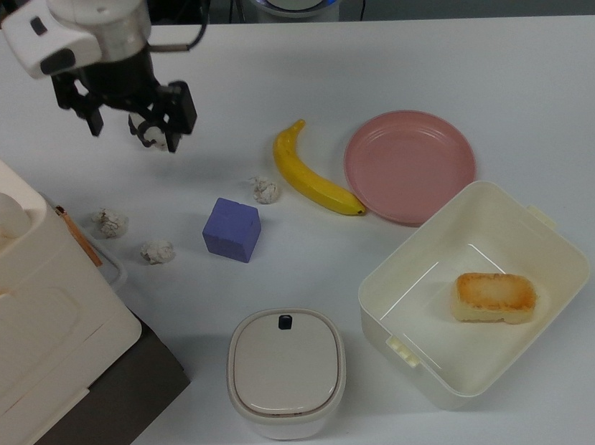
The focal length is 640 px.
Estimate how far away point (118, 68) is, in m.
0.63
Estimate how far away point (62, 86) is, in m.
0.70
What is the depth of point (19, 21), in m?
0.58
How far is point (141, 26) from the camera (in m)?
0.60
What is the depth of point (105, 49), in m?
0.59
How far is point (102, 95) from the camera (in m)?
0.69
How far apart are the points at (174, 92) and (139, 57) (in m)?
0.06
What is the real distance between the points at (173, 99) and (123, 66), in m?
0.07
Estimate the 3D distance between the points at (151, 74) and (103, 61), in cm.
5.9
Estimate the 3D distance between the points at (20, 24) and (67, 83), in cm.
11.5
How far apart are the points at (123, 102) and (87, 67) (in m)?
0.07
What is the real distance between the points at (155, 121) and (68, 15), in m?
0.17
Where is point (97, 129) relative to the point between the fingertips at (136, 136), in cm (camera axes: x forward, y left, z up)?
-1.0, 4.3, 0.7
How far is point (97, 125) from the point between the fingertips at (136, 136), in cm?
4.5
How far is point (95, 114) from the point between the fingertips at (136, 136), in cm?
5.1
